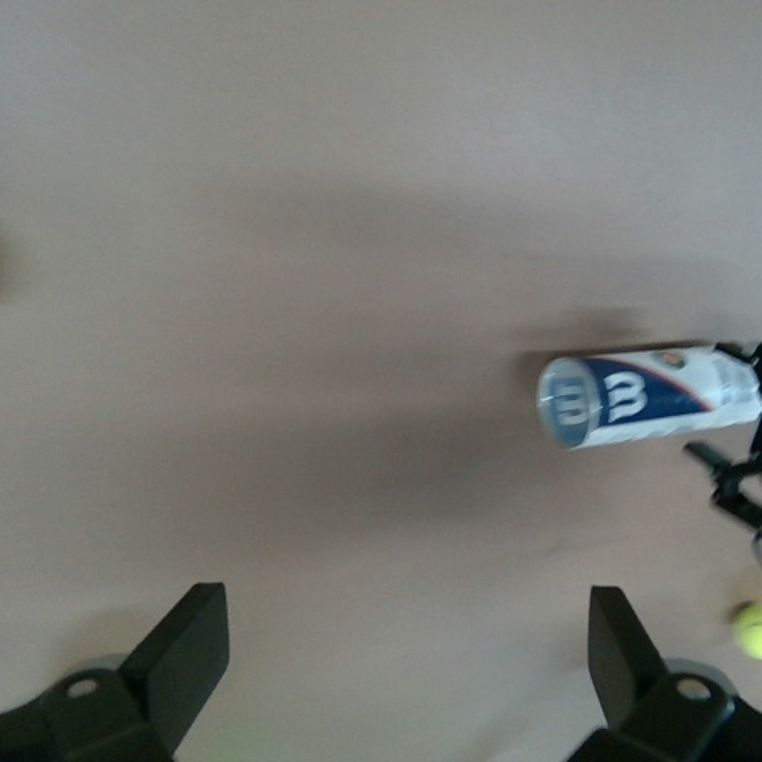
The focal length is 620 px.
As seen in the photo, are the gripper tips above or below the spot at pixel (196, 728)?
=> Above.
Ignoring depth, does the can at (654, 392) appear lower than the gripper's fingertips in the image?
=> No.
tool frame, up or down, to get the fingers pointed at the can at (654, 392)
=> Up.
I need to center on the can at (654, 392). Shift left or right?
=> Right.
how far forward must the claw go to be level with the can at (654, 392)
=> 30.4 centimeters.
